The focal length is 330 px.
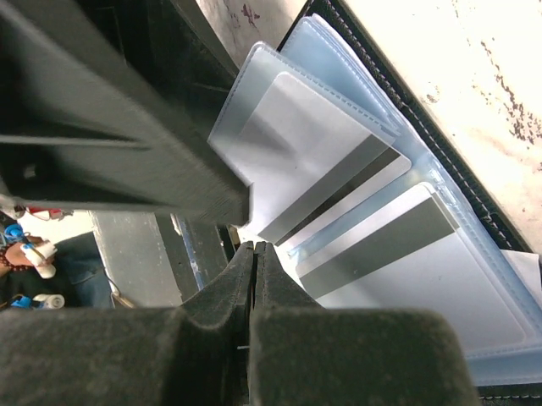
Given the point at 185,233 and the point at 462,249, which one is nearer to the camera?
the point at 462,249

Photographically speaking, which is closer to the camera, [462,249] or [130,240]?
[462,249]

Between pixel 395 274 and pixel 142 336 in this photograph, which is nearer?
pixel 142 336

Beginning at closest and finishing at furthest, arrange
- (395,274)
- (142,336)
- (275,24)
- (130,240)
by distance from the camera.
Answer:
(142,336)
(395,274)
(275,24)
(130,240)

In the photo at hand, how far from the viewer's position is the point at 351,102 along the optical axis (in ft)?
0.375

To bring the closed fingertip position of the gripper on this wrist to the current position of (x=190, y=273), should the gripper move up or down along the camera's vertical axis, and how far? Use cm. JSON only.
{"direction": "down", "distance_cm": 4.5}

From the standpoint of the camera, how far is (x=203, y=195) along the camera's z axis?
0.334ft

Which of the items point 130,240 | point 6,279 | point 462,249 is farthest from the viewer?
point 6,279

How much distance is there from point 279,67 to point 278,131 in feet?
0.079

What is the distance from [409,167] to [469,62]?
0.036 meters

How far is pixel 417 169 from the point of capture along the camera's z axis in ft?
0.371

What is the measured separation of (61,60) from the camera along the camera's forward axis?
0.083m

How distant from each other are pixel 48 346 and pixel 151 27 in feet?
0.398

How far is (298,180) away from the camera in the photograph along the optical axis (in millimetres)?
139

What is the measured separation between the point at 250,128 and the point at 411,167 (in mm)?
62

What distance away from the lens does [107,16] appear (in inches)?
4.82

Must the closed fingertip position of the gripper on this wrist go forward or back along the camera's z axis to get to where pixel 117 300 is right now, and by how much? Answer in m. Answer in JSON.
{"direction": "forward", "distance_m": 0.477}

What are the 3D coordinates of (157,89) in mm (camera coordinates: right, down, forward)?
(-47, -47, 134)

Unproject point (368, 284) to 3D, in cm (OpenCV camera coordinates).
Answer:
(4.0, 3.4, 14.0)

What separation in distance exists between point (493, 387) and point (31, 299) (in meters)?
1.046

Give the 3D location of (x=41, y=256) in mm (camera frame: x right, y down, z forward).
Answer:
(-629, 139, 890)

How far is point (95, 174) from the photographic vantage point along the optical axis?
0.111 metres

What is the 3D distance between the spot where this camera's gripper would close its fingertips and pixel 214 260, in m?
0.132

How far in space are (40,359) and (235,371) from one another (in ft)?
0.123

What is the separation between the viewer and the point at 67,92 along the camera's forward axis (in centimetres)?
9.1

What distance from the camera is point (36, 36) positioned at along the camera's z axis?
79 mm

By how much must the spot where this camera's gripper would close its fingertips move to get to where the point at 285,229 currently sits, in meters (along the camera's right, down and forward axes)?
(0.012, -0.008, 0.015)
